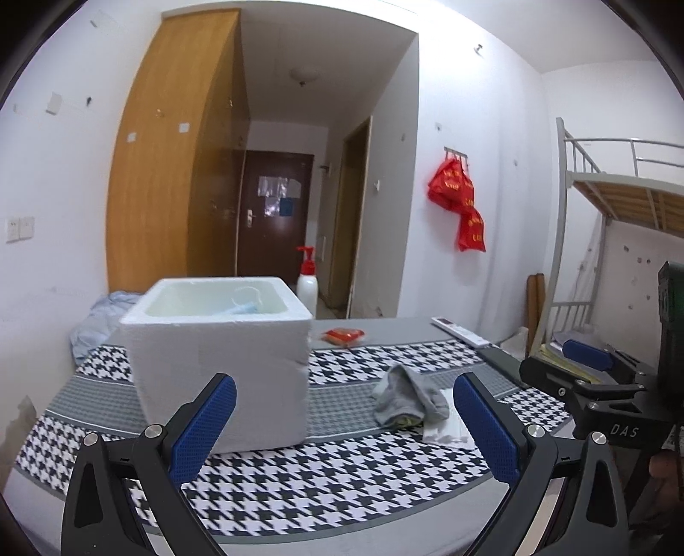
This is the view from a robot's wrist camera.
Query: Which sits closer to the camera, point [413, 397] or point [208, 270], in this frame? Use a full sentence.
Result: Between point [413, 397] and point [208, 270], the one closer to the camera is point [413, 397].
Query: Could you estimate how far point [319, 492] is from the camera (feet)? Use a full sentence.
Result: The picture puts point [319, 492] at a depth of 0.7 feet.
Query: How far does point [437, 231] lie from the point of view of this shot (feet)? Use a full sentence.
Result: From the lens, point [437, 231] is about 5.1 feet away.
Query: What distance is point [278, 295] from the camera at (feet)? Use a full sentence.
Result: The estimated depth of point [278, 295] from the camera is 1.0 feet.
